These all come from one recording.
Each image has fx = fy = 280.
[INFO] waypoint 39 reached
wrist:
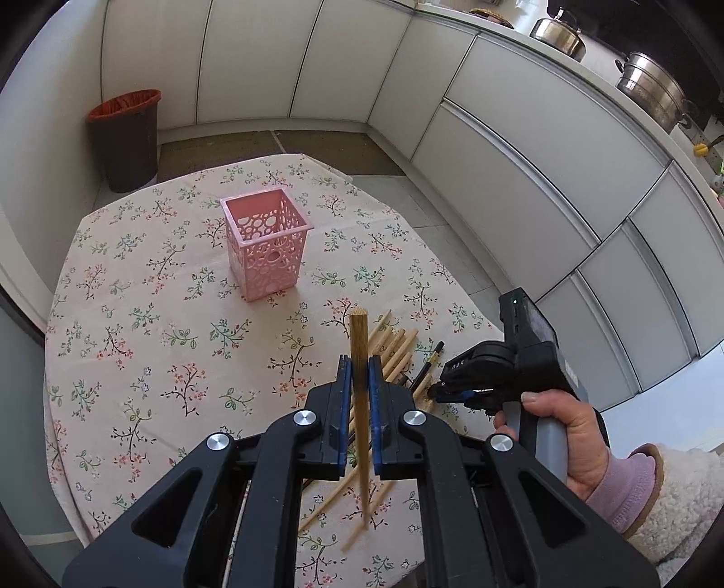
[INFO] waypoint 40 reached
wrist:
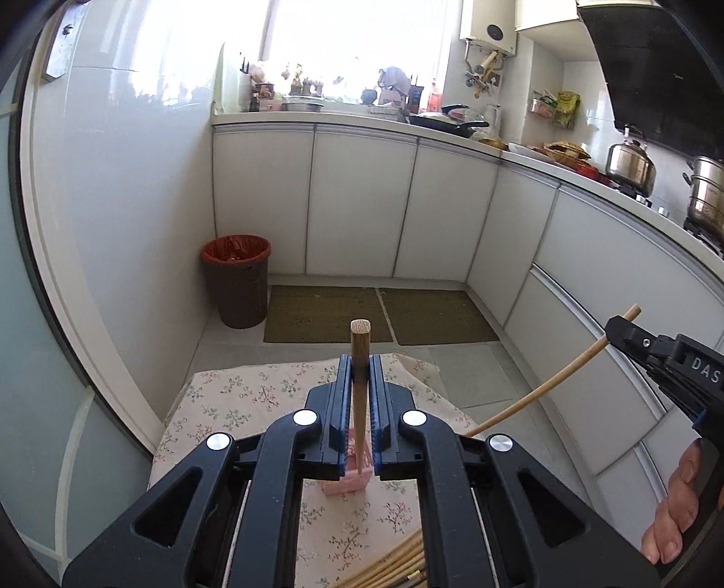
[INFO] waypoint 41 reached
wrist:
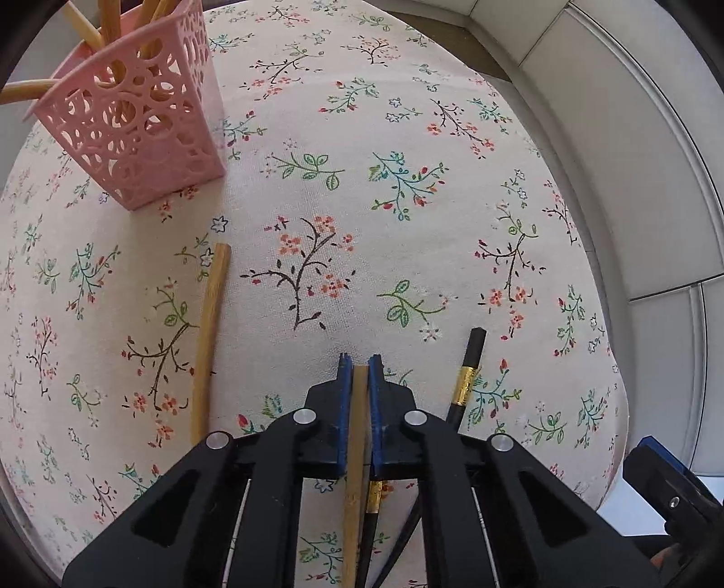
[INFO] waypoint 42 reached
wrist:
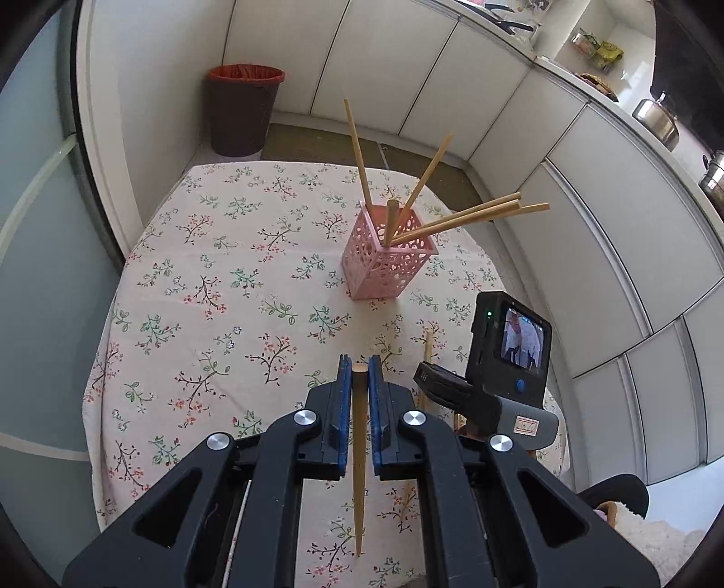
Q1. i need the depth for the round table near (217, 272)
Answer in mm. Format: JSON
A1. {"value_mm": 312}

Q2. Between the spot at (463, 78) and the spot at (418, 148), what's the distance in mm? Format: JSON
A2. {"value_mm": 431}

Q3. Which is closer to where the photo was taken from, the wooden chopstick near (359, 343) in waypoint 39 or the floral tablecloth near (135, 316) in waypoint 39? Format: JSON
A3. {"value": "wooden chopstick"}

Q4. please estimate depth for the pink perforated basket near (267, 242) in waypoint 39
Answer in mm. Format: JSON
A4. {"value_mm": 247}

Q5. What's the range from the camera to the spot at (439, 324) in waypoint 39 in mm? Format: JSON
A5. {"value_mm": 386}

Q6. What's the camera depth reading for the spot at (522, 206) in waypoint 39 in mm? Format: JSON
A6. {"value_mm": 715}

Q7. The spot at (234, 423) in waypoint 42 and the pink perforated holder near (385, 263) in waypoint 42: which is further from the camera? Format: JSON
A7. {"value": "pink perforated holder near (385, 263) in waypoint 42"}

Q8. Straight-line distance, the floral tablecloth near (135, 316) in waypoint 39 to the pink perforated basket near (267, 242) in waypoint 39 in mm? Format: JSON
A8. {"value_mm": 194}

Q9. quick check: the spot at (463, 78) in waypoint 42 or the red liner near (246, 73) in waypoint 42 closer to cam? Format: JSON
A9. {"value": "red liner near (246, 73) in waypoint 42"}

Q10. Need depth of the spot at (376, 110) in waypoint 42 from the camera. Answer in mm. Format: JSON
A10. {"value_mm": 999}

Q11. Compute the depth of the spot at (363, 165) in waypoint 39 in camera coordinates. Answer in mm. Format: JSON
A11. {"value_mm": 1099}

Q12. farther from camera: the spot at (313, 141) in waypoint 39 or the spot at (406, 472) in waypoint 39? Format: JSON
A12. {"value": "spot at (313, 141) in waypoint 39"}

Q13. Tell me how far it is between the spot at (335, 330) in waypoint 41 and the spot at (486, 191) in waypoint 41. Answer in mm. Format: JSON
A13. {"value_mm": 130}

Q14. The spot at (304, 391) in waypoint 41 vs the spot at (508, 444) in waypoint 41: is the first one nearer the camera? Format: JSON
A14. {"value": false}

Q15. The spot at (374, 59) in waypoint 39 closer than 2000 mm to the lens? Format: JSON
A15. {"value": true}

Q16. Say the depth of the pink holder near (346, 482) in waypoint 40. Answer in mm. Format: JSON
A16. {"value_mm": 333}

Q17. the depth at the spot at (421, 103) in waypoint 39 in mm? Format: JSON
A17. {"value_mm": 906}

